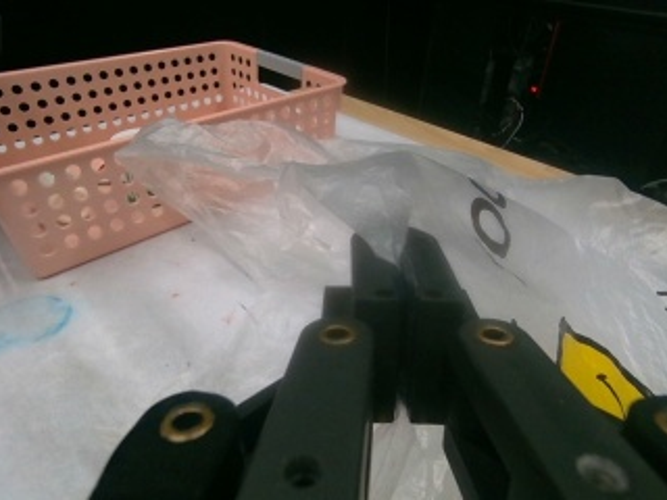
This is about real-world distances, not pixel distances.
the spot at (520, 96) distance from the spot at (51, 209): 74.3 in.
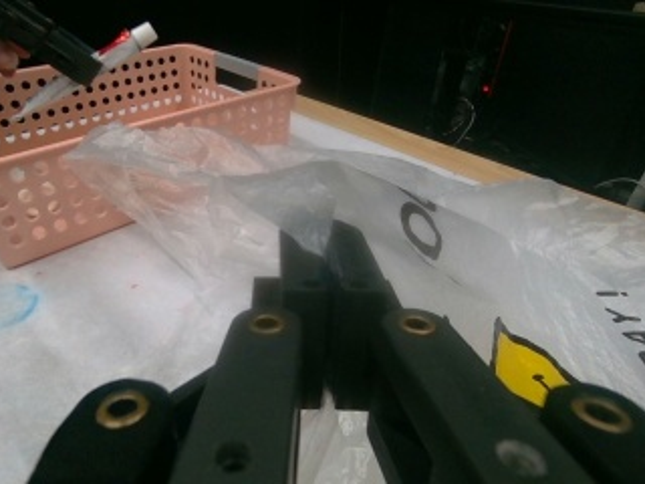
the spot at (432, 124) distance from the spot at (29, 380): 70.2 in.
